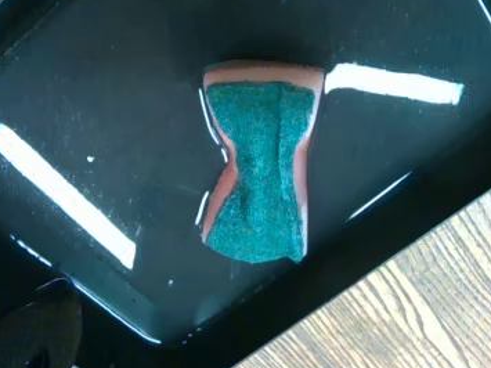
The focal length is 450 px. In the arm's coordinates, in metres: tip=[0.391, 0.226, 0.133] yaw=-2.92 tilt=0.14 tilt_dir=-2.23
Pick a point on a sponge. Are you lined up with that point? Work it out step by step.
Sponge: pixel (262, 94)
Spot straight below the gripper: (271, 138)
Offset right in the image: about -0.004 m
Offset up in the image: about 0.020 m
Image right, in the arm's axes = (cos(yaw), sin(yaw)) = (cos(-2.92), sin(-2.92)) = (-0.976, -0.220)
Image up, in the arm's axes = (-sin(yaw), cos(yaw)) = (0.220, -0.976)
Move = offset right * image right + offset up * image up = -0.004 * (-0.976, -0.220) + 0.020 * (0.220, -0.976) = (0.008, -0.019) m
Target = tip + move = (0.391, 0.226) + (0.008, -0.019) = (0.399, 0.207) m
Length of the move = sqrt(0.008^2 + (-0.019)^2) = 0.021 m
Lined up (within 0.02 m)? 0.021 >= 0.02, so no
